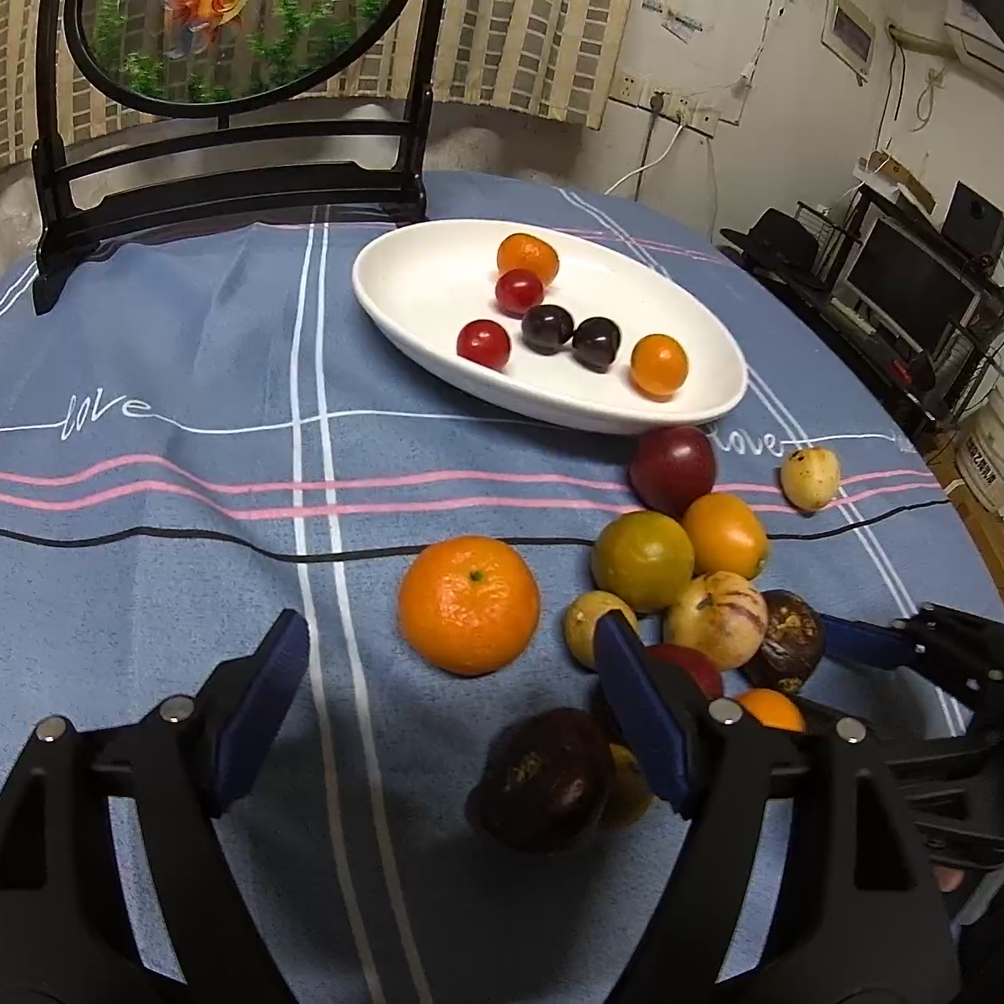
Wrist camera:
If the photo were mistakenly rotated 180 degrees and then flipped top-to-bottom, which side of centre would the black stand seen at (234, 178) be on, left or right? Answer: right
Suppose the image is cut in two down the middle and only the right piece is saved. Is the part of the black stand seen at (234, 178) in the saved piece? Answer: no
